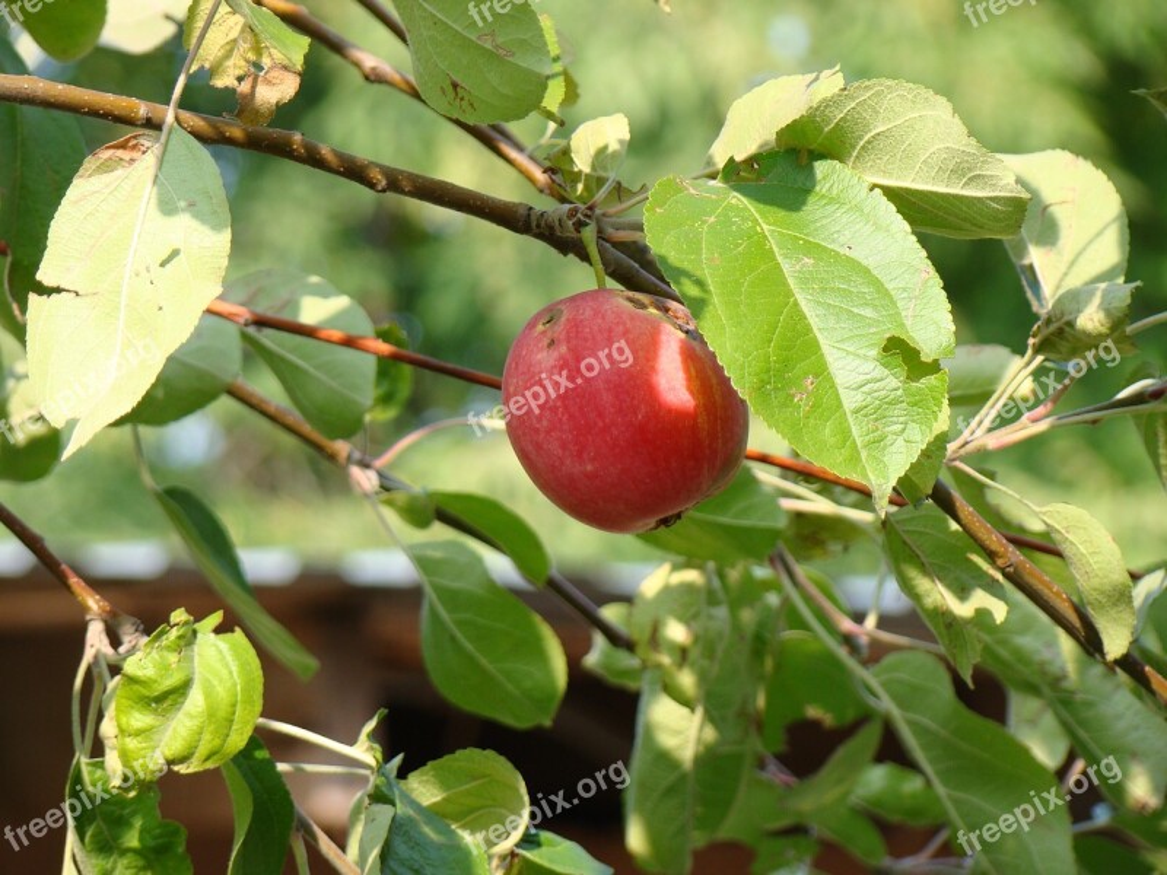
I'd like to know the width of the green leaf @ [814, 309]. Say it as you would aloud.
Two inches.
Would a 5 inches slot accommodate the red apple widthwise? (Y/N)
Y.
